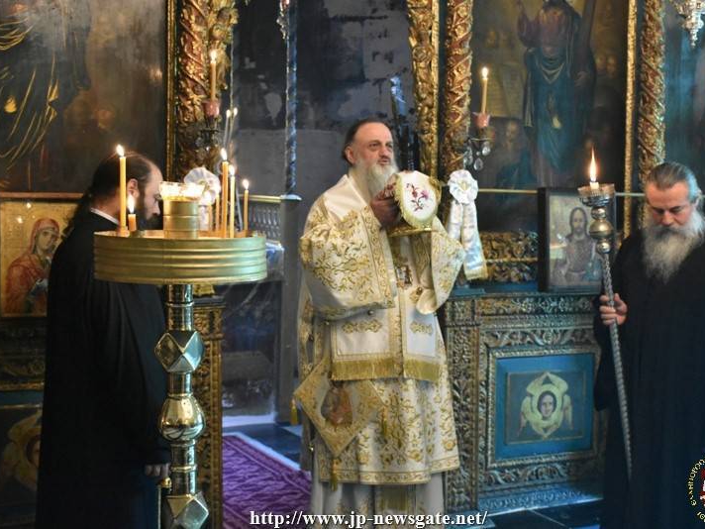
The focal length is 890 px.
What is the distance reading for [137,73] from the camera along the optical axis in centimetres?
410

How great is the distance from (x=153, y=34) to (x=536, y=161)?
87.4 inches

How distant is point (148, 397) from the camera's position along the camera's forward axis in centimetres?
286

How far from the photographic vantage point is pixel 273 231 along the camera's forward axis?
23.6ft

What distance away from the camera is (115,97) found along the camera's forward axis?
13.3 ft

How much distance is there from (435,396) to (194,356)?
209cm

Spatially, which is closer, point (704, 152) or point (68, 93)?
point (68, 93)

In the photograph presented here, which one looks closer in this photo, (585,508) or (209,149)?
(209,149)

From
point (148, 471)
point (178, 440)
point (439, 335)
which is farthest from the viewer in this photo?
point (439, 335)

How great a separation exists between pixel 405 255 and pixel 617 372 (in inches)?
41.9

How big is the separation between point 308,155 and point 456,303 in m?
2.98

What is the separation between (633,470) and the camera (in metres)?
3.90

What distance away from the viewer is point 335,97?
7.39 meters

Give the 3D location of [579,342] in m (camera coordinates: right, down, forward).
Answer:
(1.34, 0.46, 5.22)

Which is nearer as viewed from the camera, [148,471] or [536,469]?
[148,471]

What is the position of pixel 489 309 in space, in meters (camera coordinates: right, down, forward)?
(0.76, 0.25, 4.93)

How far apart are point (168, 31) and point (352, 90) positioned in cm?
335

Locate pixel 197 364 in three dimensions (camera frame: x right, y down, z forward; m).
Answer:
(-0.33, 0.21, 1.89)

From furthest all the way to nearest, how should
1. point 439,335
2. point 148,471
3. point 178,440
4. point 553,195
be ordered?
point 553,195, point 439,335, point 148,471, point 178,440

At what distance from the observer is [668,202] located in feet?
12.4

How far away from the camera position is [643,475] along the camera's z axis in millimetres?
3855

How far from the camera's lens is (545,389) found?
5.12m

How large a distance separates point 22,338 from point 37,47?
128cm
